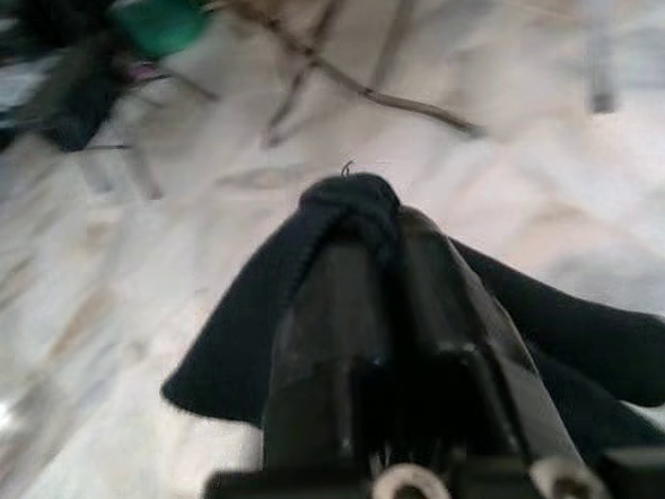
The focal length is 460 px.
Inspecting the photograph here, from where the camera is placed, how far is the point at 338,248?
70 mm

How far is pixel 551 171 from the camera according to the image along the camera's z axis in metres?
0.80

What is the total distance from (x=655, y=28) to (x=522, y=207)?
40.5 centimetres

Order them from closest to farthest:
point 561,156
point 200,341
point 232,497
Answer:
point 232,497 → point 200,341 → point 561,156

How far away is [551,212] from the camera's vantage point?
0.78 m

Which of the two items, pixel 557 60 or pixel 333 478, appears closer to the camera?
pixel 333 478

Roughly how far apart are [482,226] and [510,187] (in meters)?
0.09

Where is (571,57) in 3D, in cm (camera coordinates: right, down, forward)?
(46.2, -37.2, 86.9)

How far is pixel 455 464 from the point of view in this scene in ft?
0.20

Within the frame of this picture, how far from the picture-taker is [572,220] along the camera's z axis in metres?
0.76

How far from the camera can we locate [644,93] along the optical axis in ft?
2.56

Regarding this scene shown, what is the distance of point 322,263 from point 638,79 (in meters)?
0.95

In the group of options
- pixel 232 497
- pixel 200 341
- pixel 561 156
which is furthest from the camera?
pixel 561 156

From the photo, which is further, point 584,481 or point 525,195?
point 525,195

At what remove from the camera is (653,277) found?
0.64m

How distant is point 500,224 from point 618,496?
805 mm

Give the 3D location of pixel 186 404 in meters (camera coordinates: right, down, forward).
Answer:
(-0.030, 0.032, 0.094)

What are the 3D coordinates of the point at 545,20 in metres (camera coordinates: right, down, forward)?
(0.445, -0.477, 0.939)

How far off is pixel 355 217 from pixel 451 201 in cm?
83.9

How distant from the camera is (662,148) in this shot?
0.74 m

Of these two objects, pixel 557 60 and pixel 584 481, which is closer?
pixel 584 481

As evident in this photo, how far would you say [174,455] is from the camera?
0.99 metres

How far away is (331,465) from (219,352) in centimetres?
3.6
